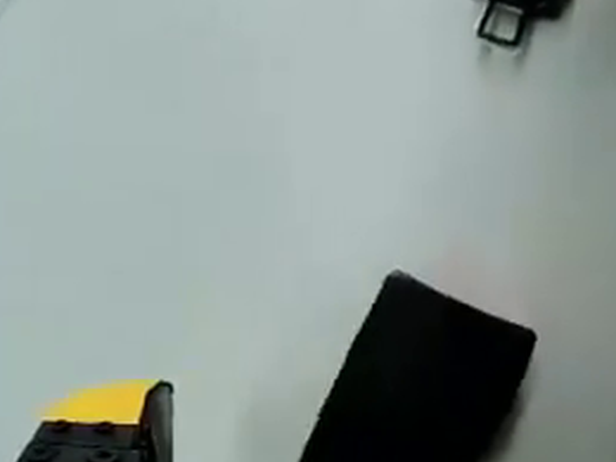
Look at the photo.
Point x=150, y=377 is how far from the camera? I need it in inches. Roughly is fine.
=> Point x=150, y=377 sits about 7 in away.
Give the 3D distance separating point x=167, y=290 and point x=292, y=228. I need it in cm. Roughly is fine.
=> Roughly 5 cm in a straight line.
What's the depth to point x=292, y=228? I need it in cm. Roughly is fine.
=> It's about 19 cm away.
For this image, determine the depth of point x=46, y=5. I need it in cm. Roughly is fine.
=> Around 27 cm.
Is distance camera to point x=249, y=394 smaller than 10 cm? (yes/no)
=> no
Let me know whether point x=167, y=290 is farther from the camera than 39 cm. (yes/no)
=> no
